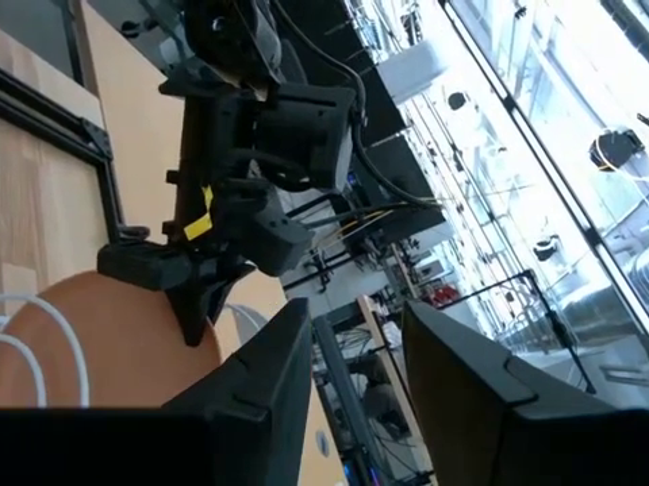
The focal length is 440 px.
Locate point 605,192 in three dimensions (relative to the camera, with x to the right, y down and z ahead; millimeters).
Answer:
(2494, -451, 3895)

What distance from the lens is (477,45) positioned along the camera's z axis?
15.416 ft

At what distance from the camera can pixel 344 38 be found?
200.61 inches

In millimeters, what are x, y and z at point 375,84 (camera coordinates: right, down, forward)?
(574, -1808, 4990)

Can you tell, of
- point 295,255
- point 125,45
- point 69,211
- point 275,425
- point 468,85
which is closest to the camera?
point 275,425

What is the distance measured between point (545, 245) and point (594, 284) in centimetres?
63.5

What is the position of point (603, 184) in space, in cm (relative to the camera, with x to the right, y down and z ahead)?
(247.7, -52.2, 388.7)

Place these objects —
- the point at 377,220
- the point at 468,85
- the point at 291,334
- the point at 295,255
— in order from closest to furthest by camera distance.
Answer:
1. the point at 291,334
2. the point at 295,255
3. the point at 377,220
4. the point at 468,85

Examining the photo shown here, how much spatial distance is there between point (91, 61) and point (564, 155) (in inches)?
173.22

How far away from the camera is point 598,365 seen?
5.04 metres

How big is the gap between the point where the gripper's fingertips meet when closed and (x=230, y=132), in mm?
257

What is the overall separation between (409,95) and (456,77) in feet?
1.86

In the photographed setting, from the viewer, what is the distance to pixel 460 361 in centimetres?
7.3

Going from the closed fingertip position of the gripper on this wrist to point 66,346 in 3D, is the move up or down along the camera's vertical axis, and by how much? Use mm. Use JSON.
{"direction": "down", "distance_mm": 67}

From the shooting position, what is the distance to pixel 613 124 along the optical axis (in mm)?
3547

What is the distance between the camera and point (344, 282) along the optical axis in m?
3.84

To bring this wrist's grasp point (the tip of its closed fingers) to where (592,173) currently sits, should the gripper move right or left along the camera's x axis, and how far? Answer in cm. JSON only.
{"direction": "right", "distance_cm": 242.5}

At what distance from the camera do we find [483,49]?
4.72m

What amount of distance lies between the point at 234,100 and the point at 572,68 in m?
4.39

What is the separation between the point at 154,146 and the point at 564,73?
4084 mm

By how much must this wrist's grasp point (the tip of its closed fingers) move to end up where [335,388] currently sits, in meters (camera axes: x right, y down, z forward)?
(0.059, 0.871, 2.564)

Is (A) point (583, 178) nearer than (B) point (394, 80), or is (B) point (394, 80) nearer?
(A) point (583, 178)

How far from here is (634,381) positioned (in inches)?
185.11

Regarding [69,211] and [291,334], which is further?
[69,211]

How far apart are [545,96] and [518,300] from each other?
6.718 ft

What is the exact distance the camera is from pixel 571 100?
3943mm

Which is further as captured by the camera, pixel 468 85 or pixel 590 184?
pixel 468 85
